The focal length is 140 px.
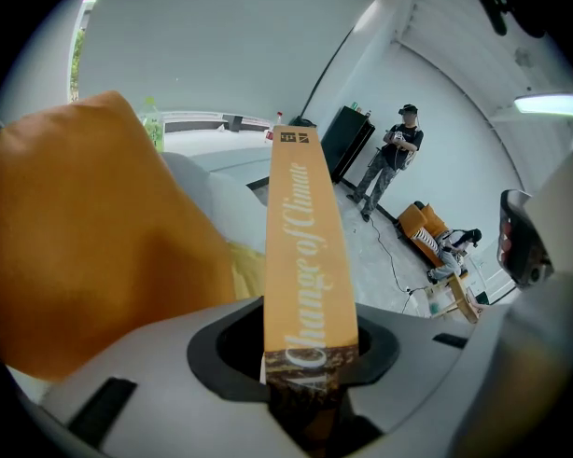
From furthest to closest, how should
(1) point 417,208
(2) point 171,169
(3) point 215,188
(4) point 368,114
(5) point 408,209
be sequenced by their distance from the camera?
(5) point 408,209
(1) point 417,208
(4) point 368,114
(3) point 215,188
(2) point 171,169

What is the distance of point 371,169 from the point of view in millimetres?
1683

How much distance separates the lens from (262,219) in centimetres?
56.5

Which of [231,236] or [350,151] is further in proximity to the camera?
[350,151]

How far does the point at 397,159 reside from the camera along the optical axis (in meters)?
1.34

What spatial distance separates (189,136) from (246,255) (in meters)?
0.64

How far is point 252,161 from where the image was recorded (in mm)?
818

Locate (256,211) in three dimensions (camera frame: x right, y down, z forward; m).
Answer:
(-0.122, -0.071, 0.558)

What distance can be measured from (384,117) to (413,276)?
7.590 feet

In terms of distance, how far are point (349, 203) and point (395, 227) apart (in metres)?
1.14

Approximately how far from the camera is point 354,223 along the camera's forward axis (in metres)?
1.51

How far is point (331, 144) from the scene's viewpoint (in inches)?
64.91

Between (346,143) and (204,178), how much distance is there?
178.1 cm

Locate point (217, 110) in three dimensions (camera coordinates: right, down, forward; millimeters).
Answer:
(-368, -627, 571)

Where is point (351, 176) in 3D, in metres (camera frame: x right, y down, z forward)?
(1.146, -0.925, 2.269)

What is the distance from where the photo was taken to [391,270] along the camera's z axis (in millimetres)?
1205

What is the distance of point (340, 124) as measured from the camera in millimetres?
1468

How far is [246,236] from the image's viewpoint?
1.636 feet

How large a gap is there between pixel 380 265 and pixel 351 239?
392 millimetres

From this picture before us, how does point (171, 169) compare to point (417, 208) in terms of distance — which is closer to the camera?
point (171, 169)

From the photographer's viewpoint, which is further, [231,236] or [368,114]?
[368,114]

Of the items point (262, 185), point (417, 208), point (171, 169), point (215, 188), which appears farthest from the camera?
point (417, 208)

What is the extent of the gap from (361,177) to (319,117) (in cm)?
136.9
